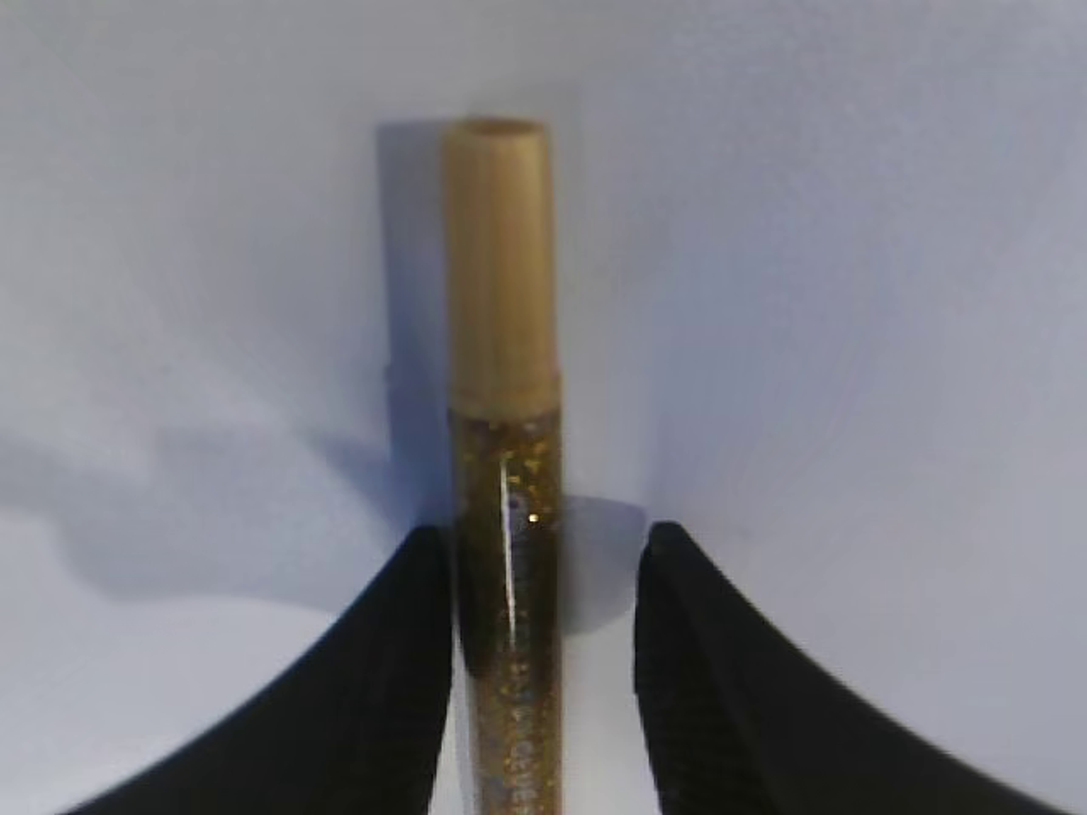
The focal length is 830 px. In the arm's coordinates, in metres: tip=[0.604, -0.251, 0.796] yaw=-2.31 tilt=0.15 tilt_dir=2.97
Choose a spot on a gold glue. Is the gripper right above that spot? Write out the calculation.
Gold glue: pixel (500, 425)
Where the gripper would land: (539, 550)
Gap right in the picture ≈ -0.005 m
Gap up in the picture ≈ 0.026 m
Picture right, in the arm's axes = (cos(yaw), sin(yaw)) = (cos(-2.31), sin(-2.31)) = (-0.674, -0.739)
Picture up, in the arm's axes = (-sin(yaw), cos(yaw)) = (0.739, -0.674)
Move = gap right × picture right + gap up × picture up = -0.005 × (-0.674, -0.739) + 0.026 × (0.739, -0.674) = (0.023, -0.014) m
Goal = tip + move = (0.604, -0.251) + (0.023, -0.014) = (0.627, -0.265) m
Length of the move = √(0.023² + (-0.014)²) = 0.027 m
Lined up (within 0.02 m)? 0.027 ≥ 0.02, so no
